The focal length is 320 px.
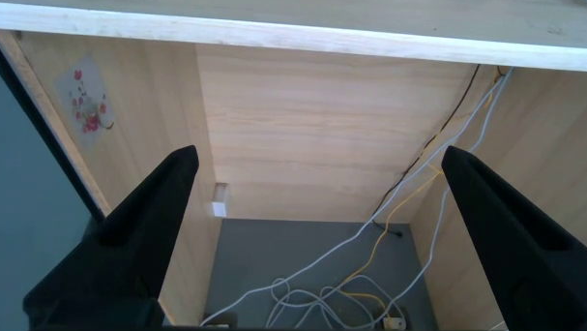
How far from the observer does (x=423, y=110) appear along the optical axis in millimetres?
832

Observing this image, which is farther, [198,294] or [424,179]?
[424,179]

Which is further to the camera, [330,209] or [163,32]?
[330,209]

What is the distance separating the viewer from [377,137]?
0.899m

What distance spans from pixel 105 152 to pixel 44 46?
0.131m

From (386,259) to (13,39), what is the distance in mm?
1080

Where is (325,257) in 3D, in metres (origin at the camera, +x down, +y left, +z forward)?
(0.315, -0.110, 1.091)

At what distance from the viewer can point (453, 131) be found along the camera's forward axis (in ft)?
2.849

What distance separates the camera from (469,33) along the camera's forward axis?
10.54 inches

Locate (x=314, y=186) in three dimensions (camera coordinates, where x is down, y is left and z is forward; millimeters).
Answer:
(70, -70, 1045)

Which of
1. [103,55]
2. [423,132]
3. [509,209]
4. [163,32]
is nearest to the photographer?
[509,209]

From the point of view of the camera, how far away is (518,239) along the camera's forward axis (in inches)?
3.36

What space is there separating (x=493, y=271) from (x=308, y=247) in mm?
1048

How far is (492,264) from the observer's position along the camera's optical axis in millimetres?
97

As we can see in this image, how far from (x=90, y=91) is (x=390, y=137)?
2.414 feet

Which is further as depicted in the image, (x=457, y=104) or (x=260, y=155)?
(x=260, y=155)

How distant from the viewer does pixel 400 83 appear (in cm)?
77.5

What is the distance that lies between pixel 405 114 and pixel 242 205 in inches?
23.83

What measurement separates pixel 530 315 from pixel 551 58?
0.256 m

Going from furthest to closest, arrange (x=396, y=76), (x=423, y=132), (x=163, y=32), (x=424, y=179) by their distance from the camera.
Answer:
(x=424, y=179) → (x=423, y=132) → (x=396, y=76) → (x=163, y=32)

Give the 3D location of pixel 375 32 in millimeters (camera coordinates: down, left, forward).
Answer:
(-97, -61, 238)

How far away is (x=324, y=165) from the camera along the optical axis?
976mm

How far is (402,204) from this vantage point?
1.116m
